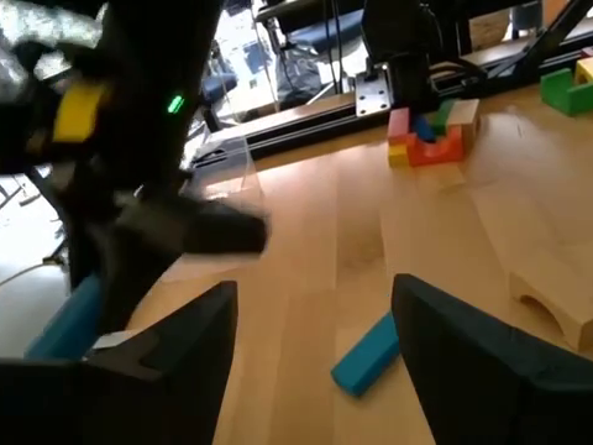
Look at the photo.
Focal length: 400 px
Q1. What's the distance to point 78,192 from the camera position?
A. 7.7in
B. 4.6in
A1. A.

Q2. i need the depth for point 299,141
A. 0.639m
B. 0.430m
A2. A.

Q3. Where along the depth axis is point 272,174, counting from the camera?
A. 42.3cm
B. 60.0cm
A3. B.

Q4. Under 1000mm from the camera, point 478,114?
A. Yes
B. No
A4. A.

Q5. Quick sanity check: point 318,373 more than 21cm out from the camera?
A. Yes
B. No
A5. A.

